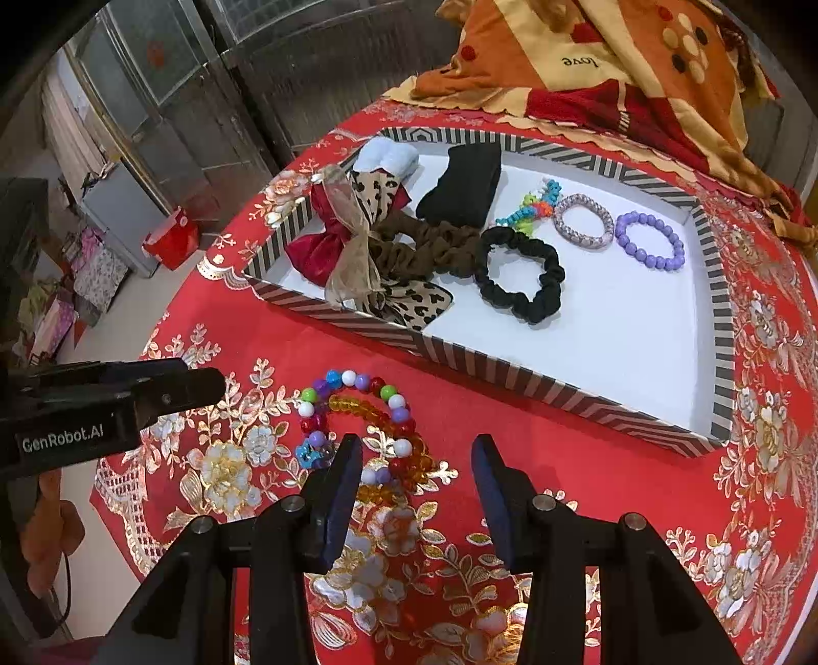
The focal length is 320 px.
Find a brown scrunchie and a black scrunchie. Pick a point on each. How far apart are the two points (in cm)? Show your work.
Brown scrunchie: at (444, 248), depth ~ 19.3 cm
Black scrunchie: at (543, 306), depth ~ 17.5 cm
Difference across the image ~ 7.0 cm
Depth difference = 19.3 - 17.5 = 1.8 cm
Straight-line distance = sqrt(difference across the image**2 + depth difference**2) = sqrt(7.0**2 + 1.8**2) = 7.2 cm
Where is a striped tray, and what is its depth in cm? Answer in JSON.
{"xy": [569, 398], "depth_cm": 13.6}
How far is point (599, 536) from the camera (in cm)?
6.6
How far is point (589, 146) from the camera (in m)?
0.269
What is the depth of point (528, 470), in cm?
15.0
